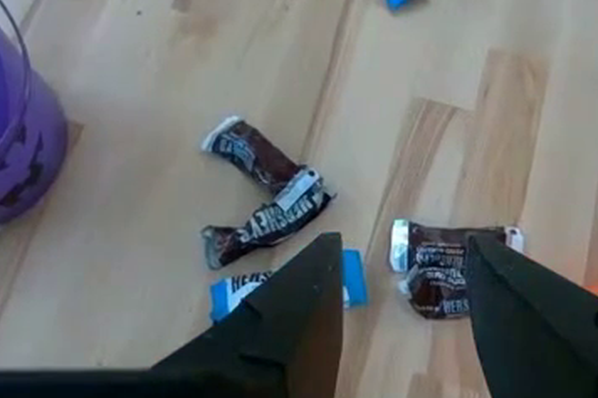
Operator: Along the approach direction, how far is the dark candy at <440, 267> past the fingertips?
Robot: About 0.178 m.
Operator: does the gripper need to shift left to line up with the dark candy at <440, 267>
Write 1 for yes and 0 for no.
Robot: 0
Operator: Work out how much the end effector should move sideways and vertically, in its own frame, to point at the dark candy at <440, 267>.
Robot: 0.037 m right, 0.109 m down.
